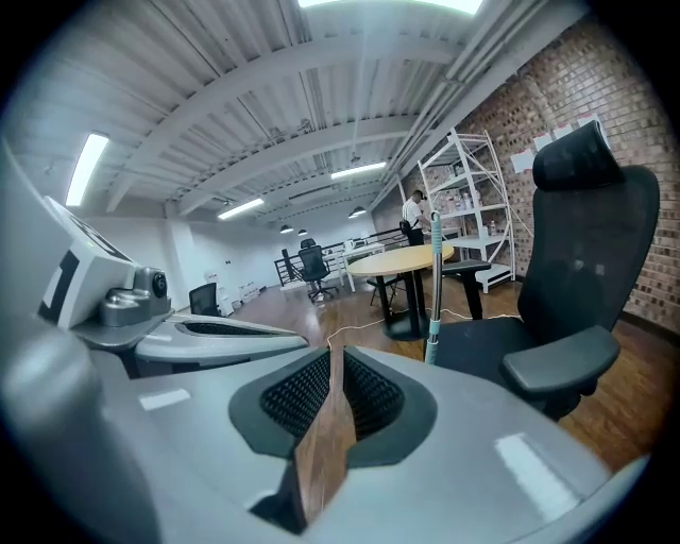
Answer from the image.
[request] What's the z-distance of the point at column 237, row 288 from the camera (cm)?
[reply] It's about 474 cm away.
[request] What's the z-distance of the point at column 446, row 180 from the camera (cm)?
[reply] It's about 252 cm away.
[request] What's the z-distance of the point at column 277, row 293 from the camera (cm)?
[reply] It's about 488 cm away.
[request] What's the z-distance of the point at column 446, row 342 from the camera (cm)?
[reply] It's about 55 cm away.
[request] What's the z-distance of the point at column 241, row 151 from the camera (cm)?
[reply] It's about 219 cm away.
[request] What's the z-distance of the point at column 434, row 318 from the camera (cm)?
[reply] It's about 37 cm away.
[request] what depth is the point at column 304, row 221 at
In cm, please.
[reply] The point at column 304, row 221 sits about 584 cm away.
